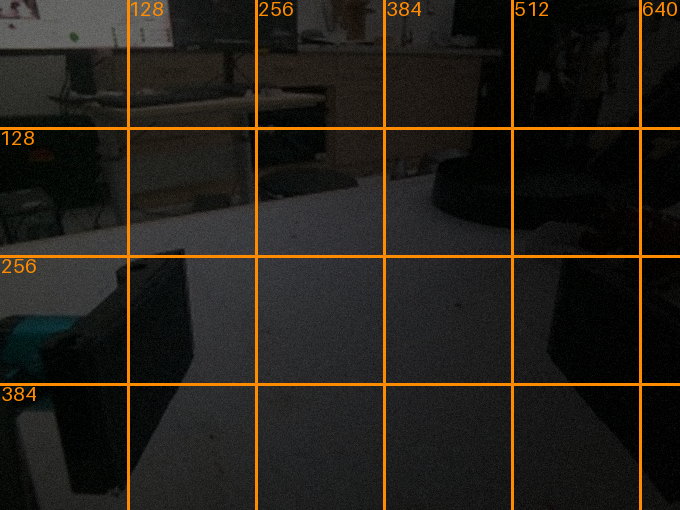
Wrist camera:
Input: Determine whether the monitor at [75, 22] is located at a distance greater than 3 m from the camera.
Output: no
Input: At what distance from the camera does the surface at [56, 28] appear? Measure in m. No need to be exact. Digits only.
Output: 1.3
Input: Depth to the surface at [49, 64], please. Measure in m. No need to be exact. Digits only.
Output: 2.5
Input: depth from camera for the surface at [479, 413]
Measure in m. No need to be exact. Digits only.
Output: 0.2
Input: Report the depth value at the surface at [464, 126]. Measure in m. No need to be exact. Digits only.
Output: 3.0
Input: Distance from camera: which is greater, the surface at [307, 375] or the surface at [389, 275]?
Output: surface at [389, 275]
